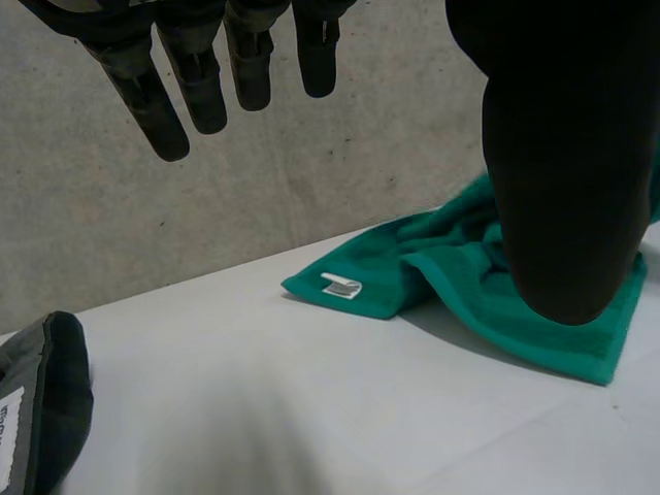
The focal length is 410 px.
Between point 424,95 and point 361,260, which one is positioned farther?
point 424,95

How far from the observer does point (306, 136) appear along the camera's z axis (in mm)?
699

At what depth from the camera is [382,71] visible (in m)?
0.730

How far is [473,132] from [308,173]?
37.7 centimetres

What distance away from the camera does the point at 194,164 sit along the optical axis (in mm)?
637

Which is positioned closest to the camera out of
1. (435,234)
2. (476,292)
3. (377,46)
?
(476,292)

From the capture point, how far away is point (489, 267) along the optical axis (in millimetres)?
410

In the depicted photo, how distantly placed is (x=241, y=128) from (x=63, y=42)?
258mm

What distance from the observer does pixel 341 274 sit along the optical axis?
19.29 inches

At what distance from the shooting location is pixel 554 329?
0.307 metres

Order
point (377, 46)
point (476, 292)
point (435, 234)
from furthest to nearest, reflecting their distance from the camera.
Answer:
point (377, 46) → point (435, 234) → point (476, 292)

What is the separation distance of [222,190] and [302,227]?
0.507 feet

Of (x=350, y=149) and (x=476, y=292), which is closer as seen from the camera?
(x=476, y=292)

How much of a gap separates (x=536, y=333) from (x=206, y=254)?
20.38 inches

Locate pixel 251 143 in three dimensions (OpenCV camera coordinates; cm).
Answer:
(-13.1, -17.6, 66.4)

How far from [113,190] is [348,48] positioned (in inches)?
17.64

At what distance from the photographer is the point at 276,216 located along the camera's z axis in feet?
2.311

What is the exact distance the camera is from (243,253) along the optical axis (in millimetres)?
693

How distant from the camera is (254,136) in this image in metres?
0.664

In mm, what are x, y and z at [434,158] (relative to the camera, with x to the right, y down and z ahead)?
(209, -187, 815)

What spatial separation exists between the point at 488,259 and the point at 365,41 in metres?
0.488

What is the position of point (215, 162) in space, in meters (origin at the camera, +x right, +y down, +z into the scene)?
(-0.186, -0.142, 0.648)

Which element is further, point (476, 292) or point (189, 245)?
point (189, 245)
